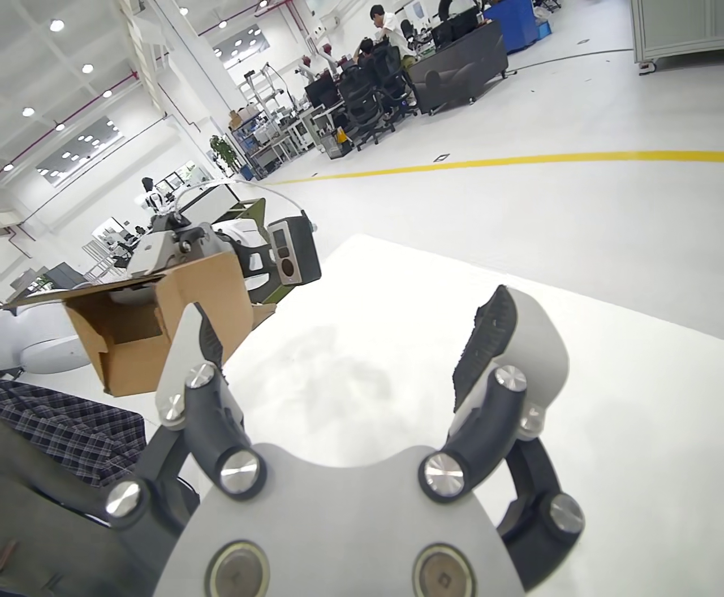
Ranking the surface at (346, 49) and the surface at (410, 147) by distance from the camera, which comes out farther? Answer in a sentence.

Comparing the surface at (410, 147) and the surface at (346, 49), the more distant object is the surface at (346, 49).

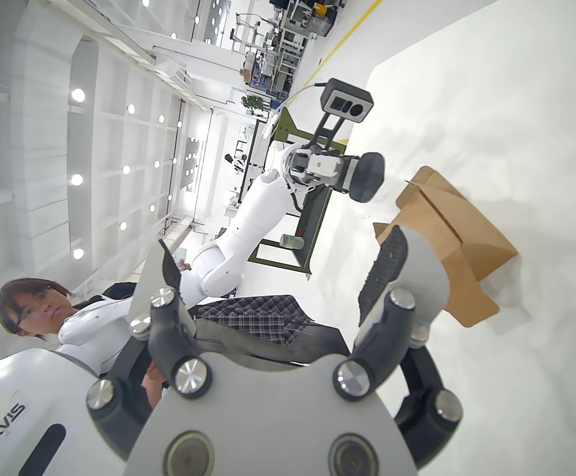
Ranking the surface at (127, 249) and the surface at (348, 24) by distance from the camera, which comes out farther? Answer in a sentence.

Comparing the surface at (348, 24) and the surface at (127, 249), the more distant object is the surface at (127, 249).

